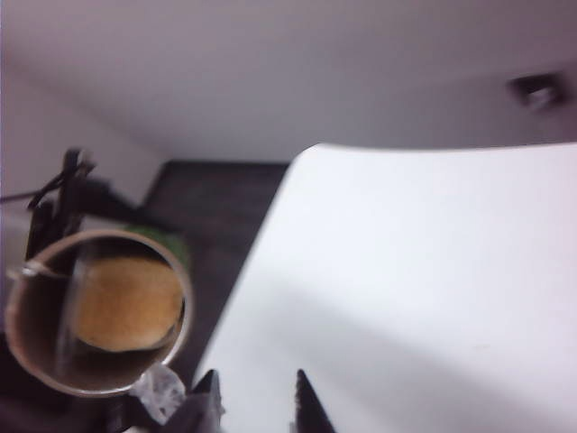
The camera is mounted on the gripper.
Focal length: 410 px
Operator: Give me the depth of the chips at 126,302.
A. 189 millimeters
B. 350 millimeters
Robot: A
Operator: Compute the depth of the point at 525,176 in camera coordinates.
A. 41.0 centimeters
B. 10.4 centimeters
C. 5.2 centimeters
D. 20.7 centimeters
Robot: A
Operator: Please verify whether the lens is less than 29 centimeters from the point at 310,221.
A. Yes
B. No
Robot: B
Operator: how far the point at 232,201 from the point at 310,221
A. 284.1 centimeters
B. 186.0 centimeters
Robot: B
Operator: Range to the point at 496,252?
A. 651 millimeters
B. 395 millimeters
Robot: B
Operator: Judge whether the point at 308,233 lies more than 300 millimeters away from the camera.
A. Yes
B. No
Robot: A
